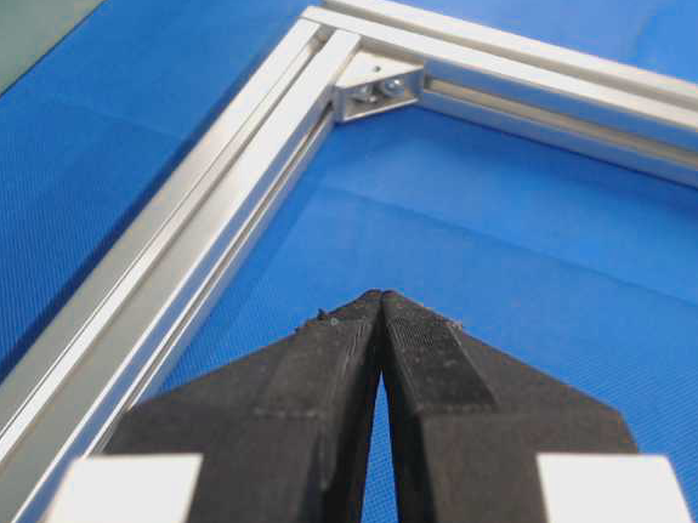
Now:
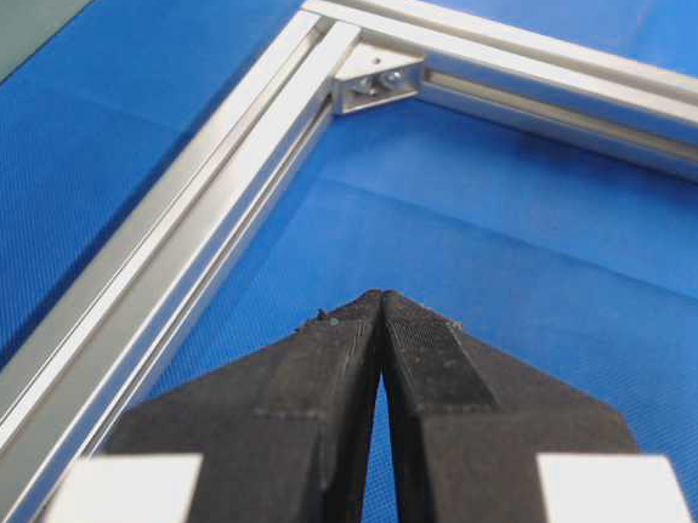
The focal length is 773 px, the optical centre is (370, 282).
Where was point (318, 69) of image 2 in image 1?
[318, 78]
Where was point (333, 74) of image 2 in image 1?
[333, 82]
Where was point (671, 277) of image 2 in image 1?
[672, 282]
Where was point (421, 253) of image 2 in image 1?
[421, 260]
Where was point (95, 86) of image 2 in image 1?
[97, 96]
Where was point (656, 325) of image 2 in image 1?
[656, 331]
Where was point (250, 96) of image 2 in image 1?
[251, 105]
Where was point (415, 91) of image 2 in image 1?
[415, 99]
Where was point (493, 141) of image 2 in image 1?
[493, 147]
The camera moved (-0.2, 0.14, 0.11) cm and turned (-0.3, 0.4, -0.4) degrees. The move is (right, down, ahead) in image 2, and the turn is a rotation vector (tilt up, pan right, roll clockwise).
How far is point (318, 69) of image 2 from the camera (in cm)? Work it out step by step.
In image 1: (318, 78)
Lens distortion: small
Without the rotation = (318, 78) rotated by (0.3, -0.4, 0.4) degrees = (314, 73)
Shift in x = 314 - 318 = -4 px, too small to triangulate
Estimated depth ~ 30.7 cm
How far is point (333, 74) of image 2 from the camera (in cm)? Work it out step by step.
In image 1: (333, 82)
Lens distortion: small
Without the rotation = (333, 82) rotated by (0.3, -0.4, 0.4) degrees = (329, 77)
Shift in x = 329 - 333 = -4 px, too small to triangulate
Estimated depth ~ 30.9 cm
